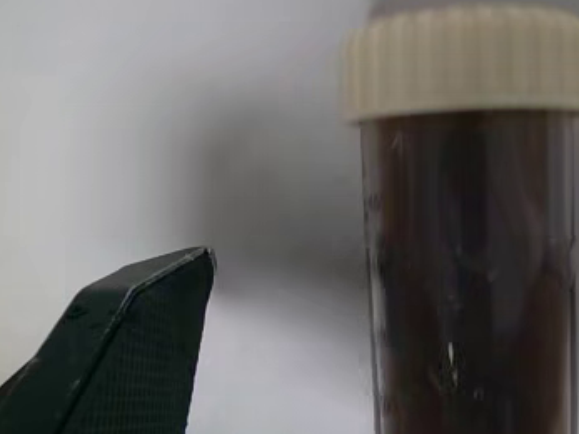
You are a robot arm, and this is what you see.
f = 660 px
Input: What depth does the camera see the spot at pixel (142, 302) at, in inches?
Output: About 3.1 in.
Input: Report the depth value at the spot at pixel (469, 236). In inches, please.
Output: About 3.0 in.
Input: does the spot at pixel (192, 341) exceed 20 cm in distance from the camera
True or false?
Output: False.
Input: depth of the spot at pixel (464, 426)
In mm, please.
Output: About 79 mm.
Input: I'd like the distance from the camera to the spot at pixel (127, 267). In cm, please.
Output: About 9.0 cm.
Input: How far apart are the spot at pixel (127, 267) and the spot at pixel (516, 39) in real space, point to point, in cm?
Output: About 5.7 cm.
